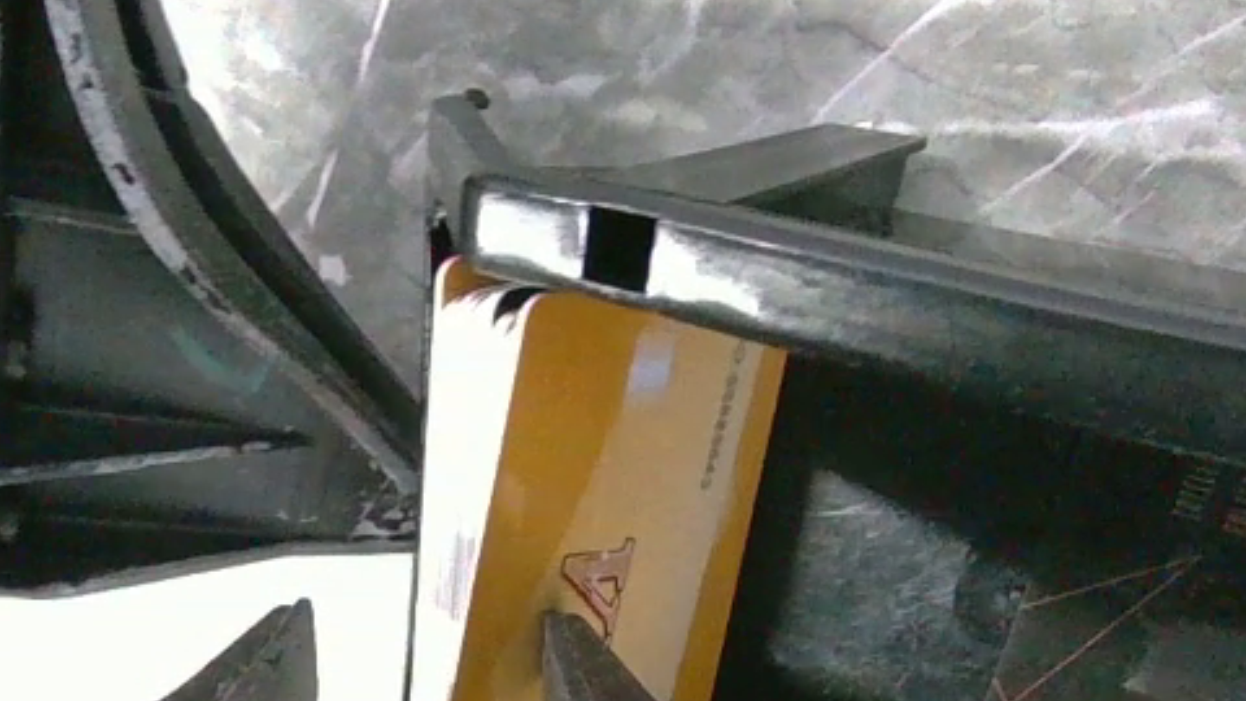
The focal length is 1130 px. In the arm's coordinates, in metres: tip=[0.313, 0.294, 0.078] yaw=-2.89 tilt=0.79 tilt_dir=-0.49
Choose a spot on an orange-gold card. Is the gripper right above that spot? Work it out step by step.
Orange-gold card: pixel (642, 411)
Going straight down, the gripper lands at: (430, 628)
Offset right in the picture ≈ 0.016 m
Offset up in the picture ≈ 0.027 m
Picture right, in the arm's axes = (cos(yaw), sin(yaw)) = (cos(-2.89), sin(-2.89)) = (-0.969, -0.249)
Picture up, in the arm's axes = (-sin(yaw), cos(yaw)) = (0.249, -0.969)
Move = offset right × picture right + offset up × picture up = 0.016 × (-0.969, -0.249) + 0.027 × (0.249, -0.969) = (-0.009, -0.030) m
Target = tip + move = (0.313, 0.294) + (-0.009, -0.030) = (0.304, 0.264) m
Distance to move = √((-0.009)² + (-0.030)²) = 0.031 m
Lined up (within 0.02 m)? 0.031 ≥ 0.02, so no
